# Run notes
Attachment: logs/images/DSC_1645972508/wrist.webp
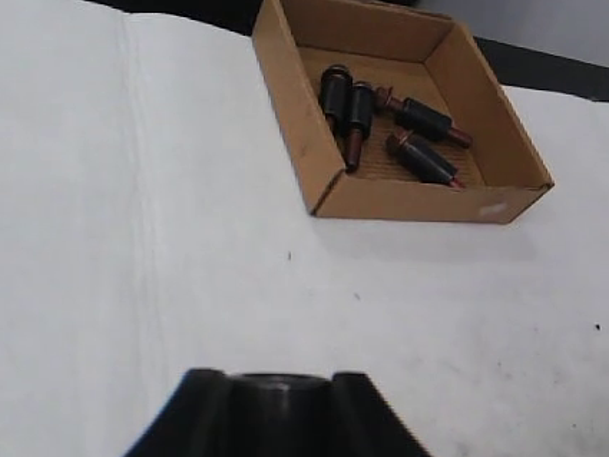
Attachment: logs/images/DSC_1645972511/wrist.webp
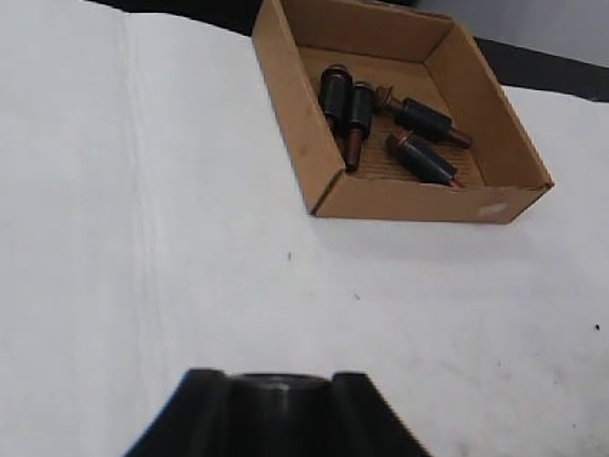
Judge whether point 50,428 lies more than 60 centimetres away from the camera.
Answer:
No
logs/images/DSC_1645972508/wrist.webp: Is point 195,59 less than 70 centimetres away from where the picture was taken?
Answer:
Yes
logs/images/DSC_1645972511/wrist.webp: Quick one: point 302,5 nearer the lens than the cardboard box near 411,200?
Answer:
No
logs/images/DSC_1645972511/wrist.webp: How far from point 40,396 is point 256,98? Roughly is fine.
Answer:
23 centimetres
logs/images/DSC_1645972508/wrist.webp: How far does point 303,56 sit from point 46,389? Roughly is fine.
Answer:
29 centimetres
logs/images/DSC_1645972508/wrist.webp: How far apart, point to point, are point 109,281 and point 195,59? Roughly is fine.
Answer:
18 centimetres
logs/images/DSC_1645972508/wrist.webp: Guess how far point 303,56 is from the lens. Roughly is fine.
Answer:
48 centimetres
